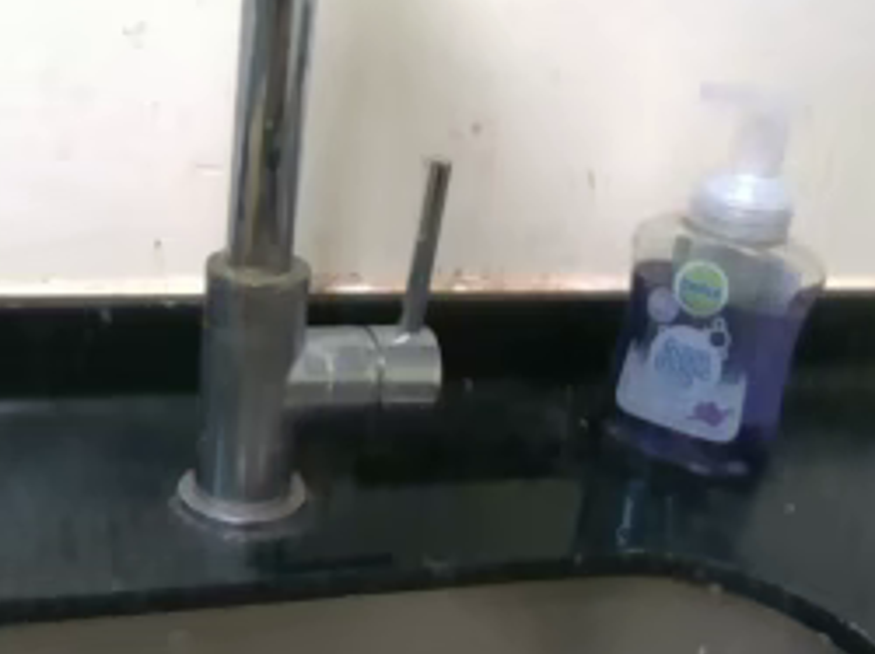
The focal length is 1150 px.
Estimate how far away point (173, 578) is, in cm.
39.8
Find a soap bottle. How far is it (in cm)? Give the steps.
Position in the image: (729, 281)
Endpoints: (665, 458), (780, 105)
Size in the image = sqrt((780 - 665)**2 + (458 - 105)**2) = 371 px
Real size ~ 16.1 cm
Depth = focal length * real size / size in the image = 1150 * 16.1 / 371 = 49.9 cm
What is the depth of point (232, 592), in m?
0.40
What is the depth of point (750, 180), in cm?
48.8
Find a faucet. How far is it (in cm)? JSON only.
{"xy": [285, 368], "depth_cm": 41.0}
